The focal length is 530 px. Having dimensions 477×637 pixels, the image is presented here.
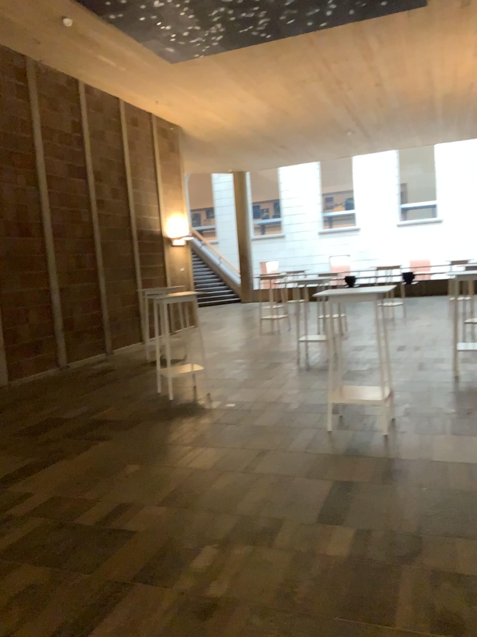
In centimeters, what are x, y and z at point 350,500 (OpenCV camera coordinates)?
(66, 110, 318)

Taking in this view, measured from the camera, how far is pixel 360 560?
2.55 m

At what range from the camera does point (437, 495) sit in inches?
125

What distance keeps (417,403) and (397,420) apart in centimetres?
48

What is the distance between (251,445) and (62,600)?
2059 millimetres

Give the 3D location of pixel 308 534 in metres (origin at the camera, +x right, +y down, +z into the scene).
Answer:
(0.36, 1.15, 2.82)

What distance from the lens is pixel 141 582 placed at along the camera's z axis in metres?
2.52

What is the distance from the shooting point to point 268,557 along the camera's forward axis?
2633mm

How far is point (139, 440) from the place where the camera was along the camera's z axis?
15.0ft

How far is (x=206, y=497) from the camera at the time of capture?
3354 millimetres

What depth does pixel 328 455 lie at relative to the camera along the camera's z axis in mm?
3936

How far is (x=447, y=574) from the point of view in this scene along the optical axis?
7.87 feet

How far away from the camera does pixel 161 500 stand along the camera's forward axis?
3.37 metres

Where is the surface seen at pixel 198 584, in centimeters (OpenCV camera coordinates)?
(-19, 124, 246)
